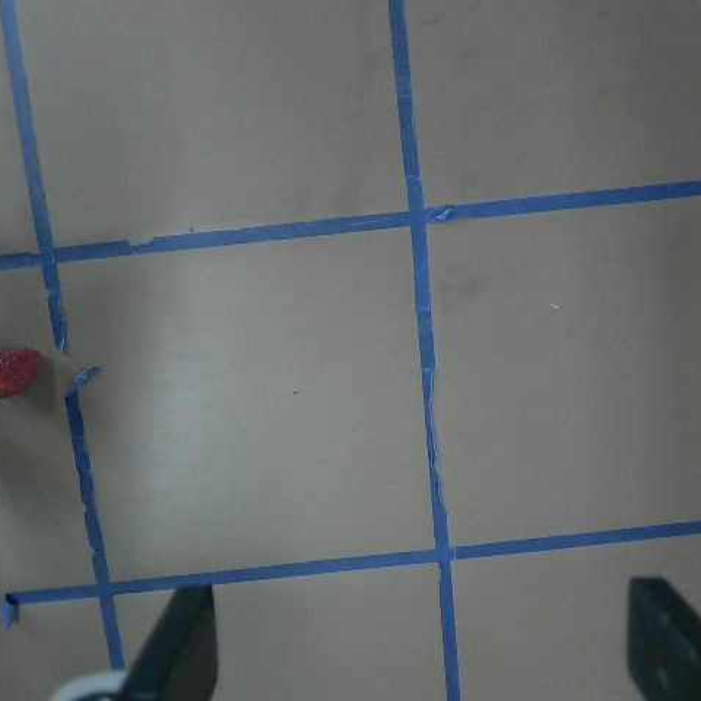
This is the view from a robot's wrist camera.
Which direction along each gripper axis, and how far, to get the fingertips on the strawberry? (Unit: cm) I'd say 24.3 cm left, 1.7 cm up and 27.3 cm forward.
